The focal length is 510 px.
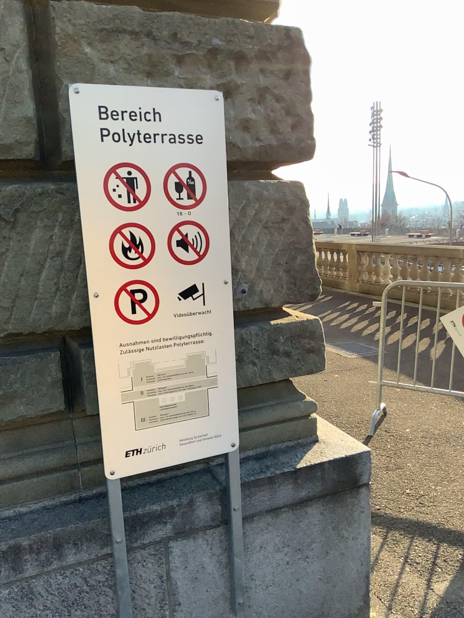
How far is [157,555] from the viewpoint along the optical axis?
1690 millimetres

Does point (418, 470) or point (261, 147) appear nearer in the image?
point (261, 147)

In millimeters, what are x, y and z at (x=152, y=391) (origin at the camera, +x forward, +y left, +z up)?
(1502, 231, -261)

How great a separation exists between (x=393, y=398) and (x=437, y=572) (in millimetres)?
2107

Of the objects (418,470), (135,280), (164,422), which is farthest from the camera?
(418,470)

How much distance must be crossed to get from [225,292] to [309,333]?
46 cm

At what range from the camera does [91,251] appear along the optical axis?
1.38m

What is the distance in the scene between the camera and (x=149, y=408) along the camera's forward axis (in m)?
1.52

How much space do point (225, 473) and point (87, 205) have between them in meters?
0.97

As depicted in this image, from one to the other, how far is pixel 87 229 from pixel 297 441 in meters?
1.11

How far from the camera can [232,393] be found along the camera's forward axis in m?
1.59

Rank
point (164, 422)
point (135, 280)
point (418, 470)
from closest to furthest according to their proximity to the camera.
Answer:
point (135, 280), point (164, 422), point (418, 470)

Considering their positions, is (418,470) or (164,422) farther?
(418,470)

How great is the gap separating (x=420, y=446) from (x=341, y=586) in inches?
66.2

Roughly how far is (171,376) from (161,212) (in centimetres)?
48

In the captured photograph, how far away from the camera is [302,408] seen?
1.93 meters

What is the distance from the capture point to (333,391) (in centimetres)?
446

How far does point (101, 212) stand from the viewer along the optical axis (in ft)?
4.51

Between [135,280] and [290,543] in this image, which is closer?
[135,280]

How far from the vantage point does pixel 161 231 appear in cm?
144

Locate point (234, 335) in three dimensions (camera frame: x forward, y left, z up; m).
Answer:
(1.76, -0.01, -0.11)

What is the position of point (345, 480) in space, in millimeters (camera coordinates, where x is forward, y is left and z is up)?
(1893, -424, -661)

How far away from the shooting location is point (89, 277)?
4.59 feet
